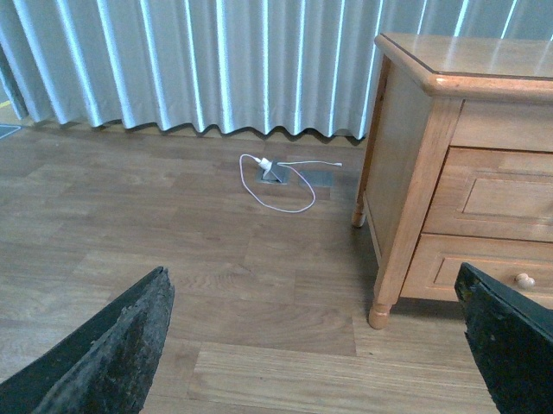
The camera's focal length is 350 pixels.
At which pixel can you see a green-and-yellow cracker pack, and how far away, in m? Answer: not in view
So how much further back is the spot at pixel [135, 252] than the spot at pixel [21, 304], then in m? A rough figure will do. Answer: 0.15
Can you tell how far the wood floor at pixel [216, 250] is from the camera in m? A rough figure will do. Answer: 0.92
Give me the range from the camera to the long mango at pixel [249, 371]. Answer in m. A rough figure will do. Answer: long mango not found
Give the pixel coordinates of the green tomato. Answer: green tomato not found
